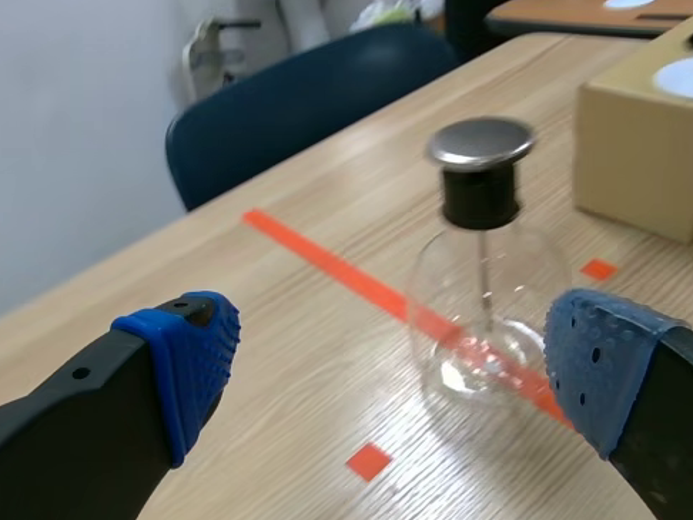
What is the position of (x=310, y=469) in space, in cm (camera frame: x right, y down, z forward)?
(-2.1, 12.2, 31.8)

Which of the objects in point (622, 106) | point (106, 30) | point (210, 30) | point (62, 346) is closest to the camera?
point (622, 106)

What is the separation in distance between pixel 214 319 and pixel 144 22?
235.9 centimetres

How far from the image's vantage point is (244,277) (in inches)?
19.36

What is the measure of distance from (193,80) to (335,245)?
6.123ft

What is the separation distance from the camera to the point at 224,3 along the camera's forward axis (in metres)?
2.659

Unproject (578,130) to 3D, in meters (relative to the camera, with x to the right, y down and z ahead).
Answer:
(0.175, -0.098, 0.426)

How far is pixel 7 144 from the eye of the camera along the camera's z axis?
1.200m

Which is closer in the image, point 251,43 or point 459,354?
point 459,354

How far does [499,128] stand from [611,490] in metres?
0.185

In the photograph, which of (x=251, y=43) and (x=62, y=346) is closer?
(x=62, y=346)

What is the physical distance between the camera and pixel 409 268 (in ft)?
1.472

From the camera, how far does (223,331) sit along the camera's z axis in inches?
4.76

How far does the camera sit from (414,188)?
54.7 cm

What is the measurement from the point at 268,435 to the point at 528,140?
0.227 metres

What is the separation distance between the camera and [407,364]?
1.204ft

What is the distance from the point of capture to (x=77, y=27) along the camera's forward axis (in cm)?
164.1

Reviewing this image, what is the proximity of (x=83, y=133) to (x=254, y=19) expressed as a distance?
136.9 centimetres

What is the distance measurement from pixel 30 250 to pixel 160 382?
124.9cm

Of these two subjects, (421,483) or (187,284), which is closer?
(421,483)

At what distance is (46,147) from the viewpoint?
133.6 centimetres

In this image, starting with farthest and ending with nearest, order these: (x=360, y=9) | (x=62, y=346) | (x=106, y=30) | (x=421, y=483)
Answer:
(x=360, y=9) → (x=106, y=30) → (x=62, y=346) → (x=421, y=483)

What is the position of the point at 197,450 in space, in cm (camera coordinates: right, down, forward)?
(-9.4, 12.1, 34.7)
